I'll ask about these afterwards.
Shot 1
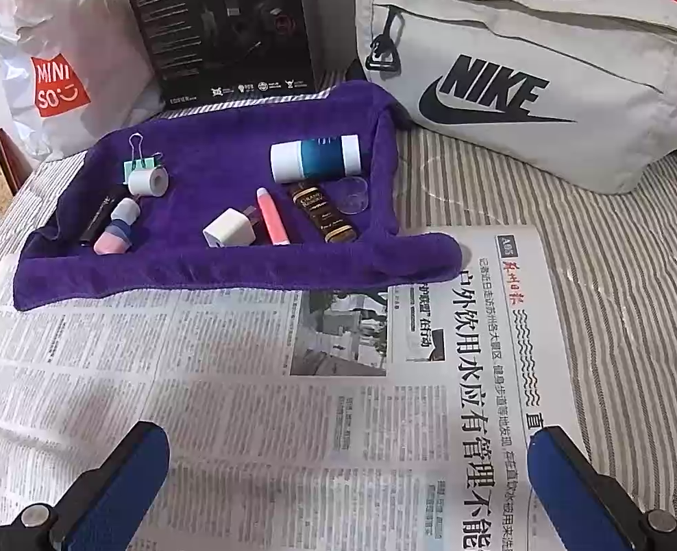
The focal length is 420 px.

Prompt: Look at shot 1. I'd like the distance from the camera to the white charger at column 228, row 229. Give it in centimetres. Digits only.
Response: 30.5

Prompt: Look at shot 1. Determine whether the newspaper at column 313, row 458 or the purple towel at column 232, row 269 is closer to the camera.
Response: newspaper

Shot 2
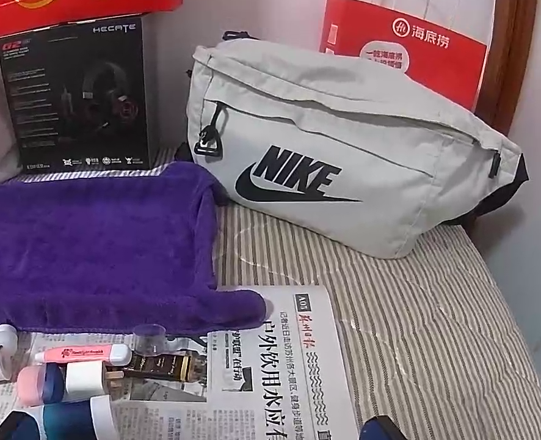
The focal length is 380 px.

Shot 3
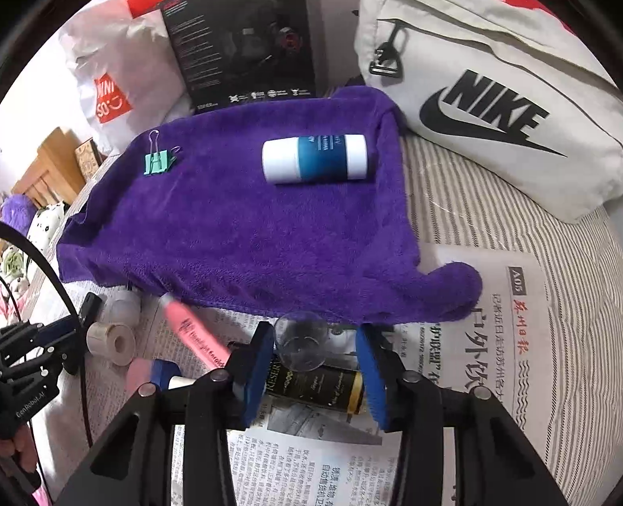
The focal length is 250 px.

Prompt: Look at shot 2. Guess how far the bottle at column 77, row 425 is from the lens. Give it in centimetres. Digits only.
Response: 19.1

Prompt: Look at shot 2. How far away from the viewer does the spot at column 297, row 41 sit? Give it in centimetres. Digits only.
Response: 54.1

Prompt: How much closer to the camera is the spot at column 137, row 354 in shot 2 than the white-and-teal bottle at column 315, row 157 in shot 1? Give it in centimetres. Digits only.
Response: 7.1

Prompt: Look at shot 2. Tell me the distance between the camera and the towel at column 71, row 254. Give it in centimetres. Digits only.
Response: 36.2

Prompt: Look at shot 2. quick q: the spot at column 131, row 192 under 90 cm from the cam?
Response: yes

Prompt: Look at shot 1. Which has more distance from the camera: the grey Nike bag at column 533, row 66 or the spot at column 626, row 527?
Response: grey Nike bag at column 533, row 66

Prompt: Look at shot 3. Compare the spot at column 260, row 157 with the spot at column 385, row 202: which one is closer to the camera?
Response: spot at column 385, row 202

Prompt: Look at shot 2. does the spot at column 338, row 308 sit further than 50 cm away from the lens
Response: no

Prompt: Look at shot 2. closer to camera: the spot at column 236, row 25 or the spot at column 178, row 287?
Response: spot at column 178, row 287

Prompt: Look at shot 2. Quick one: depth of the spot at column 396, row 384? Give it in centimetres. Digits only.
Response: 29.2

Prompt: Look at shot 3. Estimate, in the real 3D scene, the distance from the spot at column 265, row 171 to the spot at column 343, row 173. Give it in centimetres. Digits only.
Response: 5.7

